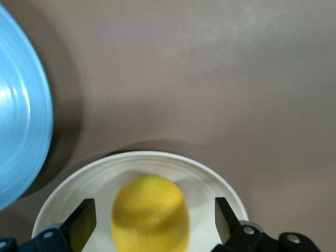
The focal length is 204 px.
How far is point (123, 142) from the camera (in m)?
0.186
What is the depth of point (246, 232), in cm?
10.3
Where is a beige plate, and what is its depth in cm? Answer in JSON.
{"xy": [210, 181], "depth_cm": 18.4}
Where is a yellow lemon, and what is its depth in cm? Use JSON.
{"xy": [151, 212], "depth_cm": 15.5}
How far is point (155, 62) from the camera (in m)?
0.172
